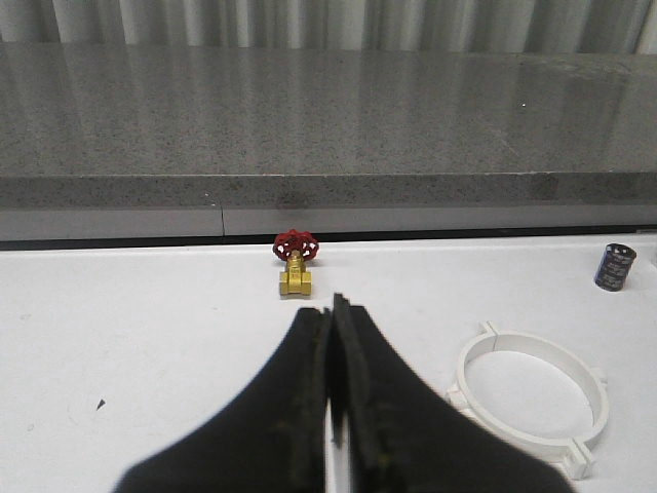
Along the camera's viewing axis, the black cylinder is 53 cm out.
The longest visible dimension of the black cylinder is 5 cm.
